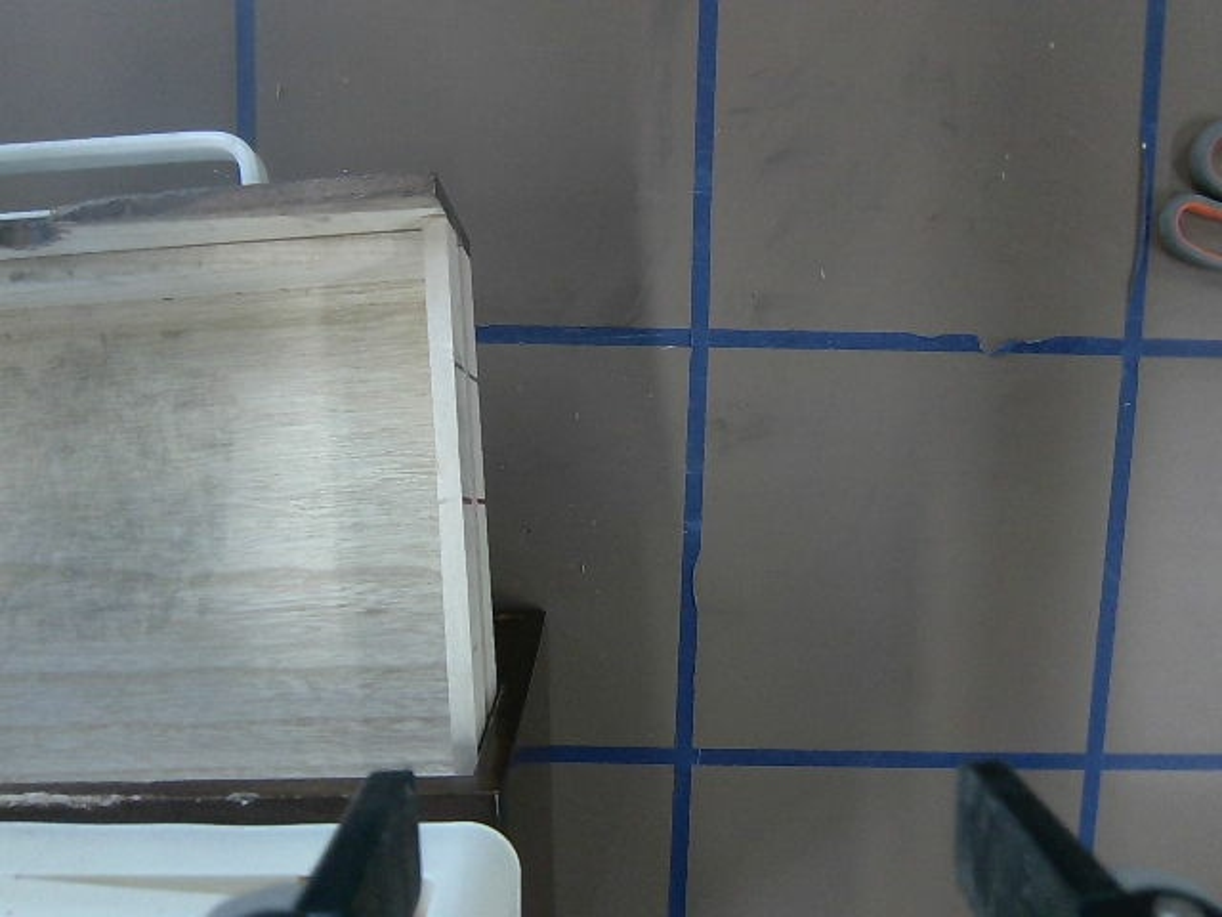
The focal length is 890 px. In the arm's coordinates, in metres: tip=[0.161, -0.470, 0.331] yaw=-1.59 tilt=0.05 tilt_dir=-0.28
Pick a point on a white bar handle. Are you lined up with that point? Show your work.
White bar handle: at (188, 144)
Spot straight below the gripper: (634, 533)
Offset right in the picture ≈ -0.175 m
Offset up in the picture ≈ 0.176 m
Picture right, in the arm's axes = (cos(yaw), sin(yaw)) = (cos(-1.59), sin(-1.59)) = (-0.019, -1.000)
Picture up, in the arm's axes = (-sin(yaw), cos(yaw)) = (1.000, -0.019)
Move = offset right × picture right + offset up × picture up = -0.175 × (-0.019, -1.000) + 0.176 × (1.000, -0.019) = (0.179, 0.172) m
New position = tip + move = (0.161, -0.470) + (0.179, 0.172) = (0.340, -0.298) m
Distance to move = √(0.179² + 0.172²) = 0.248 m
Lined up (within 0.02 m)? 0.248 ≥ 0.02, so no
